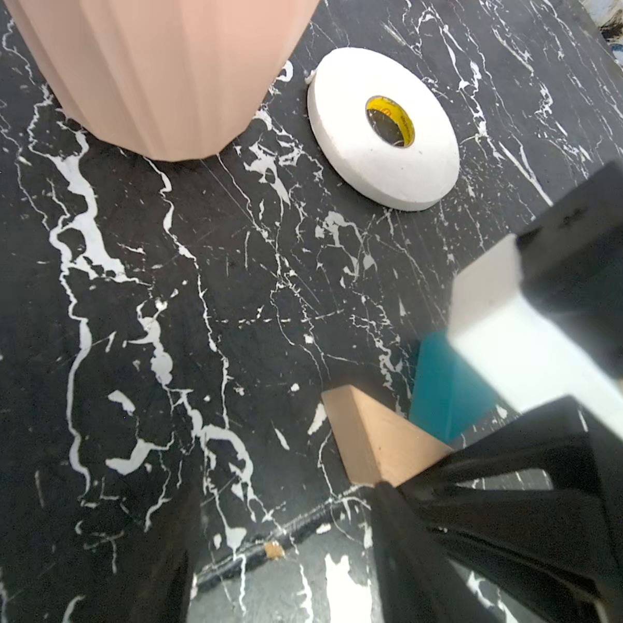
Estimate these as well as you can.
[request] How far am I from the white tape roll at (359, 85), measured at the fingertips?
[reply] 0.242 m
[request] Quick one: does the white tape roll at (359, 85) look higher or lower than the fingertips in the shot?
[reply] higher
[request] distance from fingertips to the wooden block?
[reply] 0.062 m
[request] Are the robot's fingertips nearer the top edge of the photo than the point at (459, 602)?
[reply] yes
